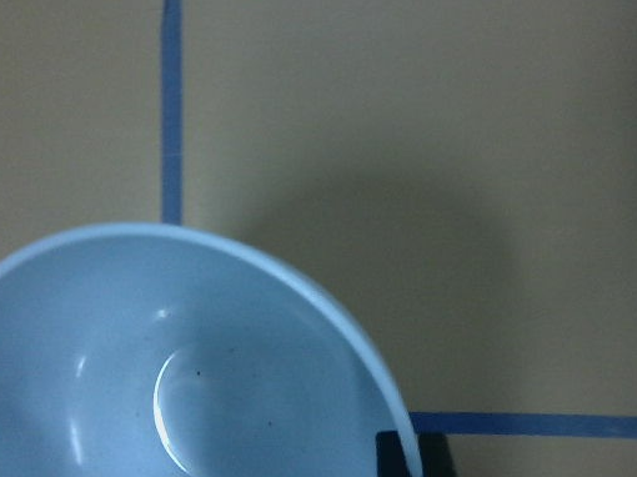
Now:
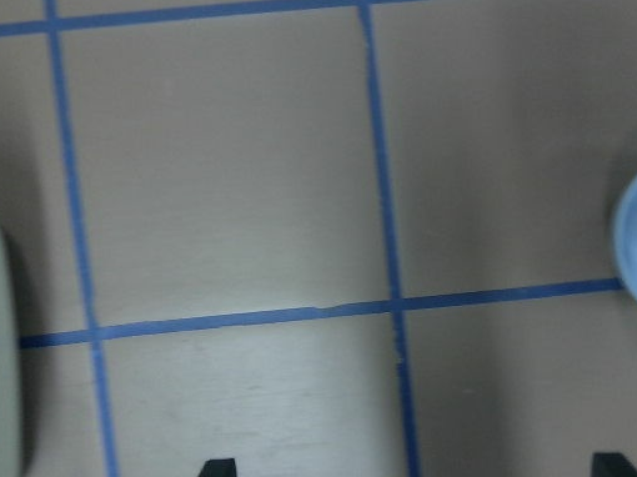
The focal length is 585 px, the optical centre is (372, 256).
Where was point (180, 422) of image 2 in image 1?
out of view
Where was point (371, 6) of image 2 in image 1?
out of view
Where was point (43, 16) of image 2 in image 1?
out of view
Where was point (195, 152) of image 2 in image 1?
out of view
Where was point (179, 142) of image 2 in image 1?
out of view
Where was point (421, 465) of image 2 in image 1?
out of view
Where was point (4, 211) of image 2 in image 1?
out of view
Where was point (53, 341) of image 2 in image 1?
out of view
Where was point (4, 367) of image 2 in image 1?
out of view
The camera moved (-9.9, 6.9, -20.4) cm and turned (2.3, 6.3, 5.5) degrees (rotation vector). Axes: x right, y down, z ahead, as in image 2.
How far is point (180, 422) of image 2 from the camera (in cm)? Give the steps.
Same point in image 1: out of view, so can't triangulate
Estimated depth ≈ 46.6 cm
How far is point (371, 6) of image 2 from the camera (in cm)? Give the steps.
Same point in image 1: out of view, so can't triangulate
Estimated depth ≈ 43.8 cm
